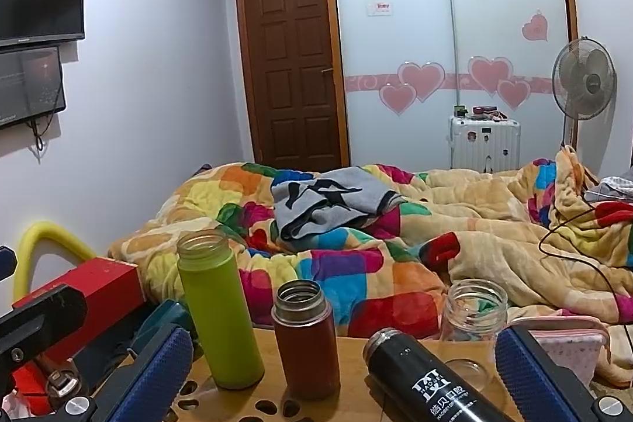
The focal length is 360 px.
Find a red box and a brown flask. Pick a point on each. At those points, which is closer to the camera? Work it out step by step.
Red box: pixel (103, 290), depth ~ 60.5 cm
Brown flask: pixel (304, 342), depth ~ 33.2 cm
Compare the depths: 33.2 < 60.5
Closer: brown flask
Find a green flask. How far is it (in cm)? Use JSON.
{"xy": [220, 314], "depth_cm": 34.6}
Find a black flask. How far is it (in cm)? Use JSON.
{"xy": [451, 415], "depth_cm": 26.7}
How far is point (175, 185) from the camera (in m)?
2.107
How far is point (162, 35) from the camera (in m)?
1.829
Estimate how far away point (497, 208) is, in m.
0.975
